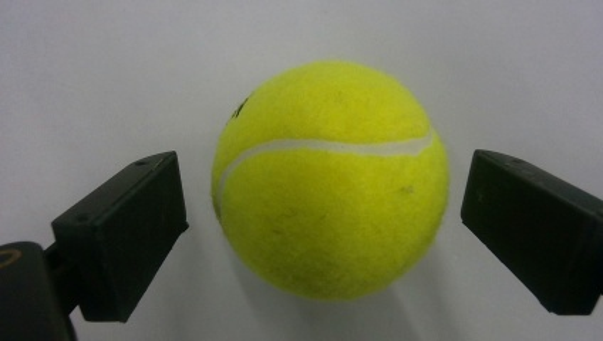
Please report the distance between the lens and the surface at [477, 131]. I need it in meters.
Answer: around 0.134 m
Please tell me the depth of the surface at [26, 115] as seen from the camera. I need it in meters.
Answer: around 0.126 m
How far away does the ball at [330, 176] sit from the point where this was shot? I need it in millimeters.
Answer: around 65 mm
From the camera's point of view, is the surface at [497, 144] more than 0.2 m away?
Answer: no
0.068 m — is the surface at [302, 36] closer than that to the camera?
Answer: no
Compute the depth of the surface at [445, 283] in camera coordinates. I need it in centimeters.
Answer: around 12.3 cm
